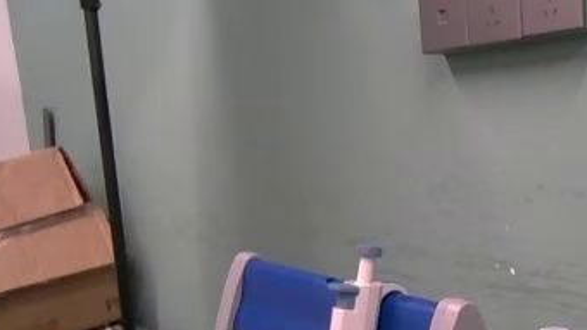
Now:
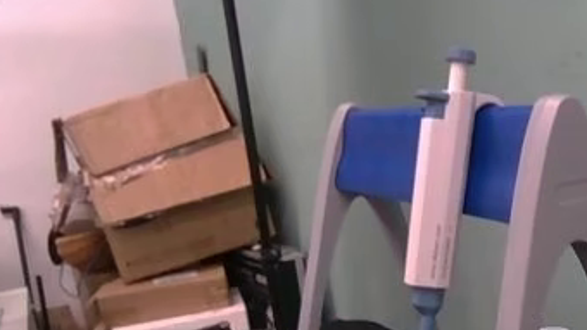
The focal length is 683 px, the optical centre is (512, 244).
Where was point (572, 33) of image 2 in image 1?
[452, 162]
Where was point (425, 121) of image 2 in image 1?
[336, 311]
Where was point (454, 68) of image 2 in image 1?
[363, 262]
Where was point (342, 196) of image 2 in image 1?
out of view
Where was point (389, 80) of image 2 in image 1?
[266, 176]
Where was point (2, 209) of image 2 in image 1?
out of view
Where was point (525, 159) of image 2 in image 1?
out of view
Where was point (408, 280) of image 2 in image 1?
out of view
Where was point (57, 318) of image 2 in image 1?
out of view
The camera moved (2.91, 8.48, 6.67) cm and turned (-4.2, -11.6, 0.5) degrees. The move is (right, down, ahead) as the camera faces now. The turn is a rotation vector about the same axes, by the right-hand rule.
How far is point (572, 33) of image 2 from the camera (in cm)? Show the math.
In image 1: (452, 162)
Lens distortion: small
Corrected for the turn = (452, 162) rotated by (4.2, 11.6, -0.5) degrees = (590, 110)
Parallax in y = 110 - 33 = 77 px
Pixels from centre = 110 - 244 = -134 px
Depth = (focal length · move down - pixels from centre · move ahead) / parallax = (683 · 8.48 - (-134) · 6.67) / 77 = (5791.84 - (-893.78)) / 77 = 6685.62 / 77 = 86.8 cm
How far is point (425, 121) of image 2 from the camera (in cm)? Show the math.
In image 1: (336, 311)
Lens distortion: small
Corrected for the turn = (336, 311) rotated by (4.2, 11.6, -0.5) degrees = (479, 260)
Parallax in y = 260 - 121 = 139 px
Pixels from centre = 260 - 244 = 16 px
Depth = (focal length · move down - pixels from centre · move ahead) / parallax = (683 · 8.48 - 16 · 6.67) / 139 = (5791.84 - 106.72) / 139 = 5685.12 / 139 = 40.9 cm
